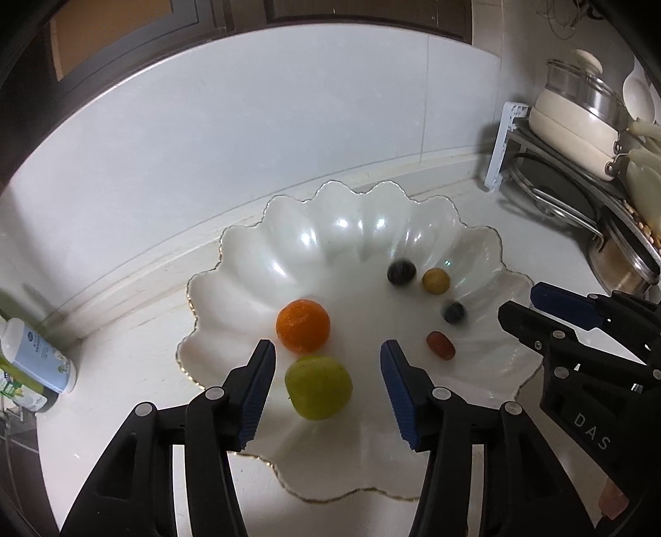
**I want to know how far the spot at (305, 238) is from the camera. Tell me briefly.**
Maybe 26.6 centimetres.

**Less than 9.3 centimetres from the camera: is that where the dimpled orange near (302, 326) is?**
no

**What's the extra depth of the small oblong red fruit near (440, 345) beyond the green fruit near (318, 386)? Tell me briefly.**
3.9 centimetres.

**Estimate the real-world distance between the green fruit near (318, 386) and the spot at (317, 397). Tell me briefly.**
roughly 0.7 centimetres

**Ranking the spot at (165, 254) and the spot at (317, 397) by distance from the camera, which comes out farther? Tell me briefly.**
My answer is the spot at (165, 254).

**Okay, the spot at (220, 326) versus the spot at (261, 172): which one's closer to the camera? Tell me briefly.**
Should be the spot at (220, 326).

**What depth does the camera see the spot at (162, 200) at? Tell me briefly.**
Depth: 21.6 centimetres.

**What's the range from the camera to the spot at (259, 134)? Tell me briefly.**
21.8 centimetres from the camera.

